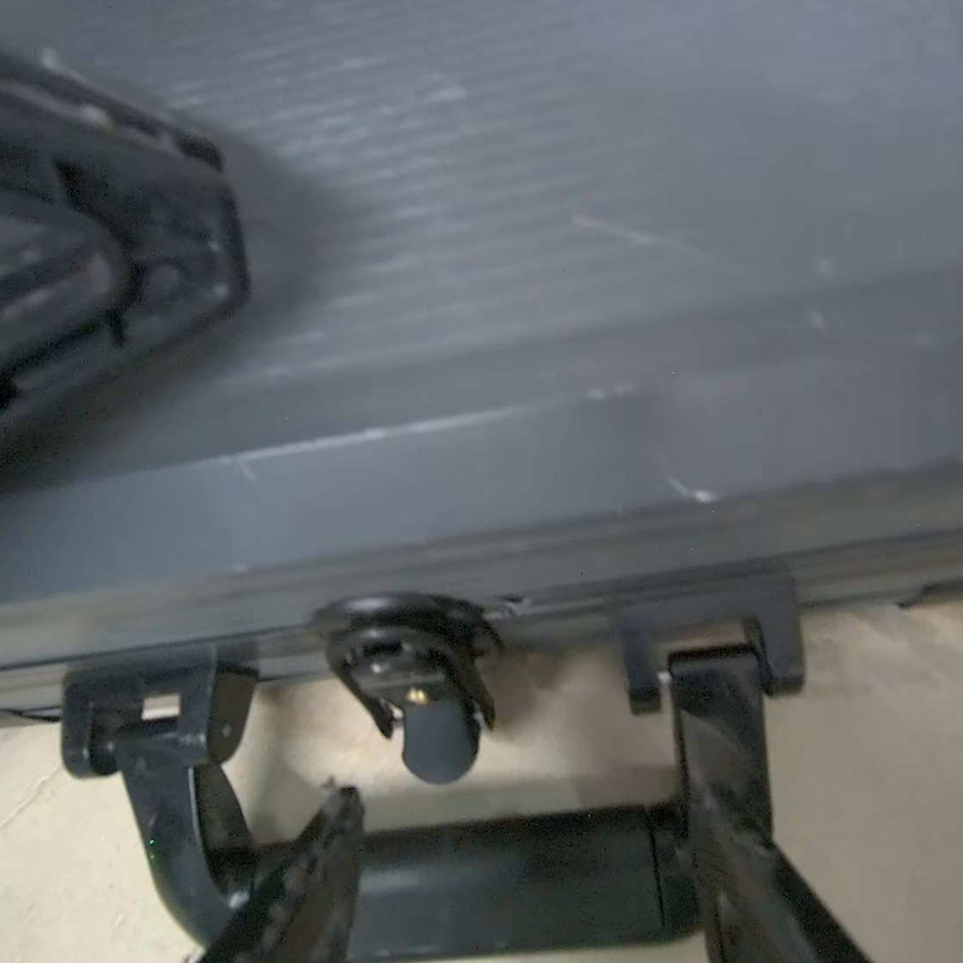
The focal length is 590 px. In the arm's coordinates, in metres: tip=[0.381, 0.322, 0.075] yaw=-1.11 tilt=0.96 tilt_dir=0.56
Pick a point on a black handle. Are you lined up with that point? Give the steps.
Black handle: at (498, 882)
Going straight down, the gripper lands at: (558, 830)
Error right in the picture ≈ -0.014 m
Error up in the picture ≈ -0.010 m
Picture right, in the arm's axes = (cos(yaw), sin(yaw)) = (cos(-1.11), sin(-1.11)) = (0.445, -0.896)
Picture up, in the arm's axes = (-sin(yaw), cos(yaw)) = (0.896, 0.445)
Move = error right × picture right + error up × picture up = -0.014 × (0.445, -0.896) + (-0.010) × (0.896, 0.445) = (-0.015, 0.008) m
Target = tip + move = (0.381, 0.322) + (-0.015, 0.008) = (0.366, 0.330) m
Distance to move = √((-0.015)² + 0.008²) = 0.017 m
Lined up (within 0.02 m)? 0.017 < 0.02, so yes
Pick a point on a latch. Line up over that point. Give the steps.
Latch: at (418, 692)
Going straight down, the gripper lands at: (558, 830)
Error right in the picture ≈ -0.024 m
Error up in the picture ≈ 0.023 m
Picture right, in the arm's axes = (cos(yaw), sin(yaw)) = (cos(-1.11), sin(-1.11)) = (0.445, -0.896)
Picture up, in the arm's axes = (-sin(yaw), cos(yaw)) = (0.896, 0.445)
Move = error right × picture right + error up × picture up = -0.024 × (0.445, -0.896) + 0.023 × (0.896, 0.445) = (0.010, 0.032) m
Target = tip + move = (0.381, 0.322) + (0.010, 0.032) = (0.391, 0.354) m
Distance to move = √(0.010² + 0.032²) = 0.034 m
Lined up before the move (within 0.02 m)? 0.034 ≥ 0.02, so no
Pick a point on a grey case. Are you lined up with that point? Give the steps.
Grey case: at (610, 203)
Going straight down, the gripper lands at: (558, 830)
Error right in the picture ≈ 0.017 m
Error up in the picture ≈ 0.073 m
Picture right, in the arm's axes = (cos(yaw), sin(yaw)) = (cos(-1.11), sin(-1.11)) = (0.445, -0.896)
Picture up, in the arm's axes = (-sin(yaw), cos(yaw)) = (0.896, 0.445)
Move = error right × picture right + error up × picture up = 0.017 × (0.445, -0.896) + 0.073 × (0.896, 0.445) = (0.073, 0.017) m
Target = tip + move = (0.381, 0.322) + (0.073, 0.017) = (0.454, 0.339) m
Distance to move = √(0.073² + 0.017²) = 0.075 m
Lined up (within 0.02 m)? 0.075 ≥ 0.02, so no
